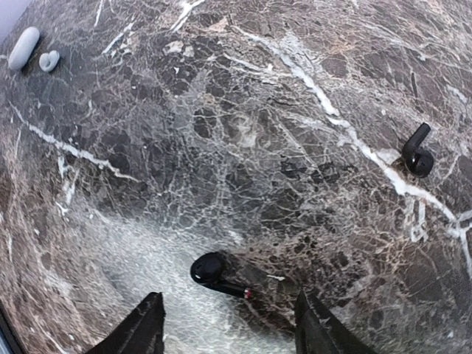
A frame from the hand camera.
Q1. If you cut the photo vertically between the white earbud at pixel 49,60 and the black earbud at pixel 214,271, would the black earbud at pixel 214,271 be on the left-hand piece? Answer in JSON.
A1. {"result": "no"}

Q2. If the arm adds an item to the left end of the row formed by the white earbud at pixel 49,60 and the black earbud at pixel 214,271, which one does it go next to, the black earbud at pixel 214,271 or the white earbud at pixel 49,60? Answer in JSON.
A2. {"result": "the white earbud"}

Q3. Which would a tape measure from the camera show a smaller reading for, the black earbud at pixel 214,271 or the white earbud at pixel 49,60? Answer in JSON.
A3. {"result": "the black earbud"}

Q4. Dragging both straight at the camera, does the white earbud at pixel 49,60 reach it after the black earbud at pixel 214,271? Answer in JSON.
A4. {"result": "yes"}

